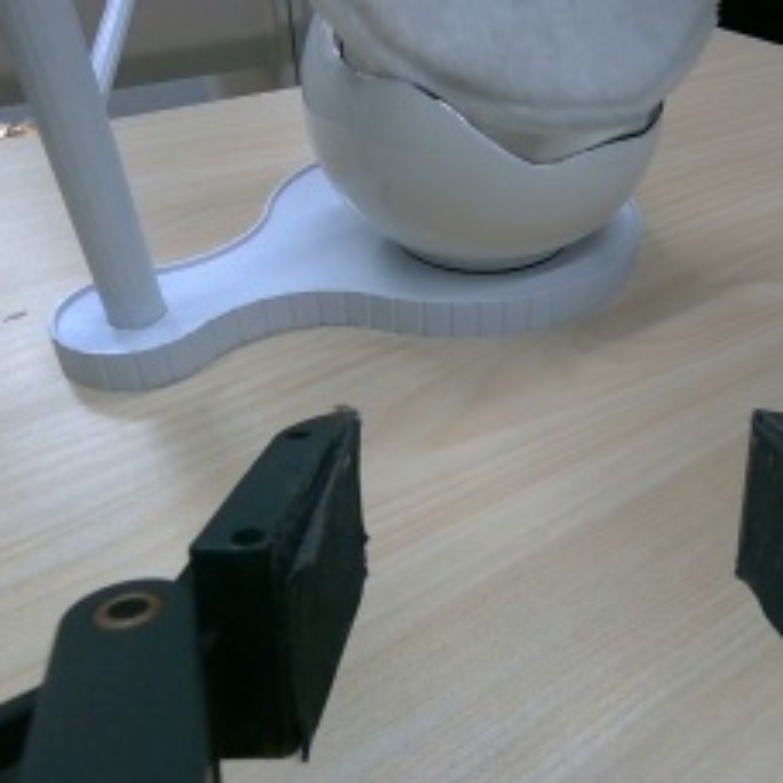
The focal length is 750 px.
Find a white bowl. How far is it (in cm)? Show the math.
Location: (482, 211)
Edges: (309, 122), (616, 209)
Span in the image = sqrt((616 - 309)^2 + (209 - 122)^2) = 319 px
Actual span ≈ 11.2 cm
Distance = focal length * actual span / span in the image = 750 * 11.2 / 319 = 26.3 cm
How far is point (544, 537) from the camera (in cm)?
20.6
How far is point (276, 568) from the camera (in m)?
0.07
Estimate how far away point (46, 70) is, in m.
0.20
